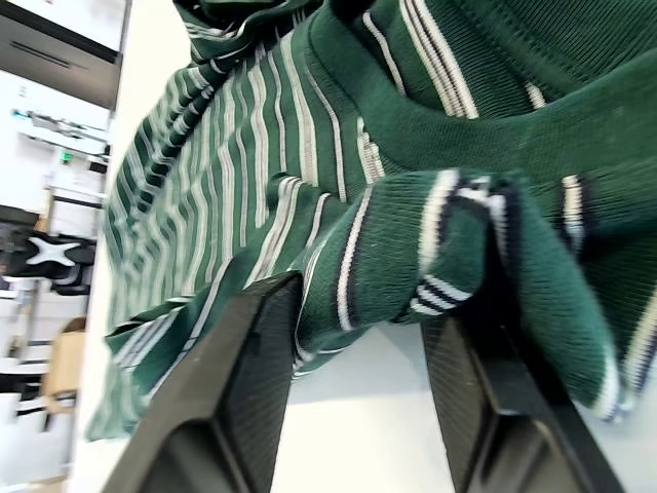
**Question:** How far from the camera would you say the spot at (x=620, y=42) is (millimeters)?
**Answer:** Roughly 73 millimeters

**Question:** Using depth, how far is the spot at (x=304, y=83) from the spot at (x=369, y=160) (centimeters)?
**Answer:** Roughly 7.0 centimeters

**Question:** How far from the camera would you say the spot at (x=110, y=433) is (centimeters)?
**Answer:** Roughly 29.2 centimeters

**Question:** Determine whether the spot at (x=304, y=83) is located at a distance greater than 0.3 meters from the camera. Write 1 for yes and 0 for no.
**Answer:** 0

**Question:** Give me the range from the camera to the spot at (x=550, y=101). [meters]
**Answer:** Roughly 0.079 meters

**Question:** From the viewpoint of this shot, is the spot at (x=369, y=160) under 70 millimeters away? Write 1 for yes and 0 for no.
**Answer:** 0

